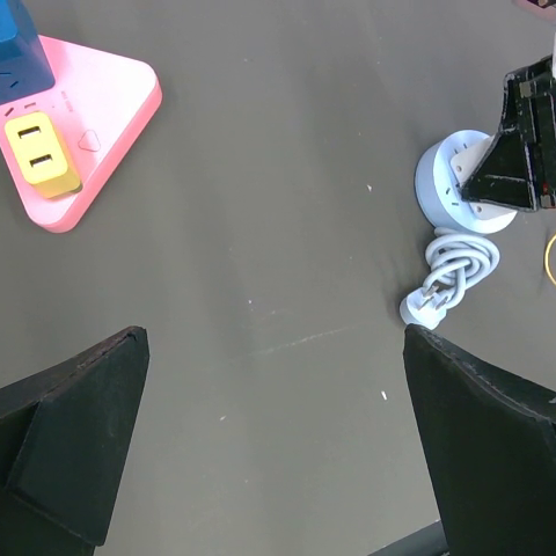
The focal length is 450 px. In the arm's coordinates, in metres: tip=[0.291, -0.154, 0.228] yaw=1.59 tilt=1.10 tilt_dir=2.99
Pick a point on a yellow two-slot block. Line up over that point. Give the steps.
Yellow two-slot block: at (39, 154)
Spot straight below the gripper: (191, 356)
Offset right in the image ~ -0.103 m
Offset up in the image ~ 0.111 m
Image right, in the arm's axes = (cos(yaw), sin(yaw)) = (cos(1.59), sin(1.59)) = (-0.019, 1.000)
Image up, in the arm's axes = (-sin(yaw), cos(yaw)) = (-1.000, -0.019)
Move = offset right * image right + offset up * image up = -0.103 * (-0.019, 1.000) + 0.111 * (-1.000, -0.019) = (-0.109, -0.105) m
Target = tip + move = (0.291, -0.154) + (-0.109, -0.105) = (0.182, -0.259) m
Distance to move = sqrt((-0.109)**2 + (-0.105)**2) = 0.151 m
Lined up before moving (within 0.02 m)? 0.151 >= 0.02, so no
